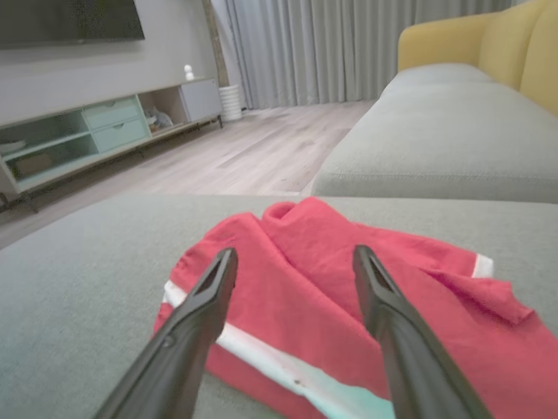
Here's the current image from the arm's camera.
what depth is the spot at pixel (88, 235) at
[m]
0.417 m.
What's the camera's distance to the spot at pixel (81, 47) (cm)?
Roughly 218.2 cm.
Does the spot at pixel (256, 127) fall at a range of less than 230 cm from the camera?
No
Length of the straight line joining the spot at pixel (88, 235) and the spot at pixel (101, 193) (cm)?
I get 161.8 cm.
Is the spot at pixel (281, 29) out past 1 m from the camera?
Yes
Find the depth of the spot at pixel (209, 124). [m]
That's 3.403 m.
